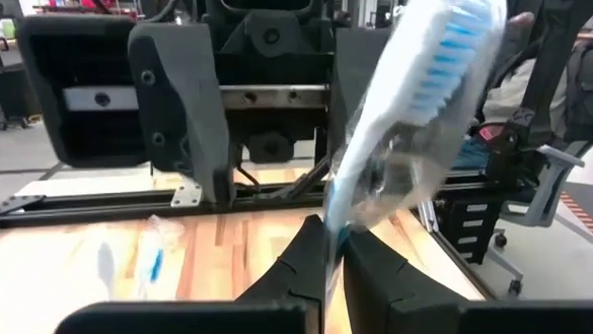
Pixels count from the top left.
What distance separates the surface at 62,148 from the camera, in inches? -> about 5.3 inches
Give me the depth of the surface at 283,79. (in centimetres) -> about 14.7 centimetres
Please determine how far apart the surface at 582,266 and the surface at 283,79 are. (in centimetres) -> about 219.1 centimetres
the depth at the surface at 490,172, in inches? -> about 27.6 inches
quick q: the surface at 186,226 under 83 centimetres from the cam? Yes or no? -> yes
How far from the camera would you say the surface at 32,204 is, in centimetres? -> about 58.7 centimetres
